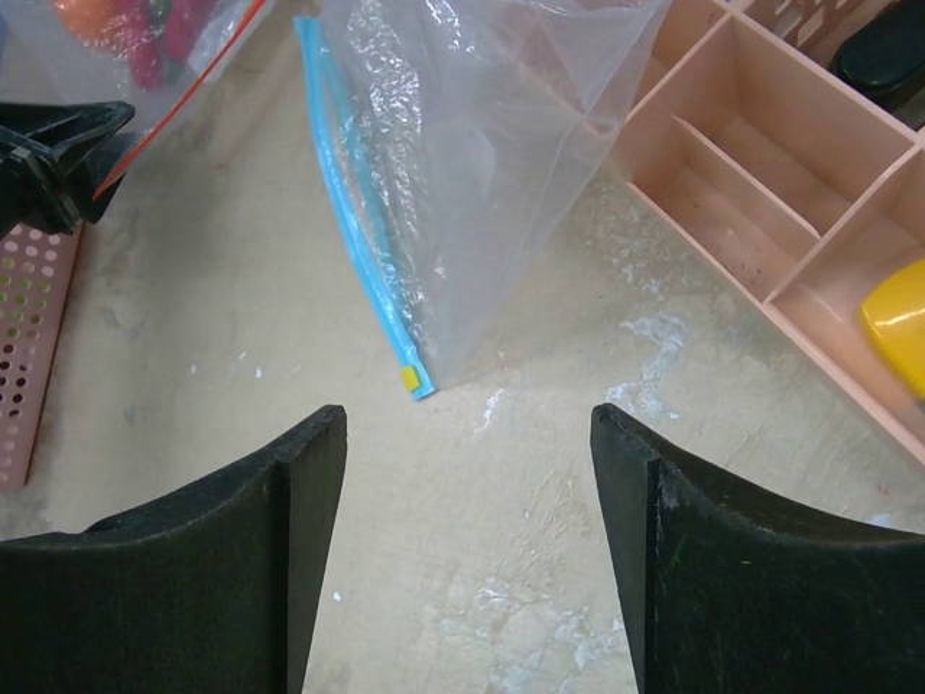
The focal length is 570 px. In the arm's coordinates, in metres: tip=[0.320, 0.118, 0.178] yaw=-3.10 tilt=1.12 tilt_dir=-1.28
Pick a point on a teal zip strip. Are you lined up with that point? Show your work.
Teal zip strip: at (315, 57)
Where the gripper would land if lowered vertically: (617, 430)
Offset right in the picture: about -0.172 m
Offset up in the picture: about 0.243 m
Picture right, in the arm's axes = (cos(yaw), sin(yaw)) = (cos(-3.10), sin(-3.10)) = (-0.999, -0.042)
Picture up, in the arm's axes = (-sin(yaw), cos(yaw)) = (0.042, -0.999)
Move = offset right * picture right + offset up * picture up = -0.172 * (-0.999, -0.042) + 0.243 * (0.042, -0.999) = (0.182, -0.236) m
New position = tip + move = (0.320, 0.118) + (0.182, -0.236) = (0.502, -0.118) m
Distance to move = sqrt(0.182^2 + (-0.236)^2) = 0.298 m
Lined up (within 0.02 m)? 0.298 >= 0.02, so no
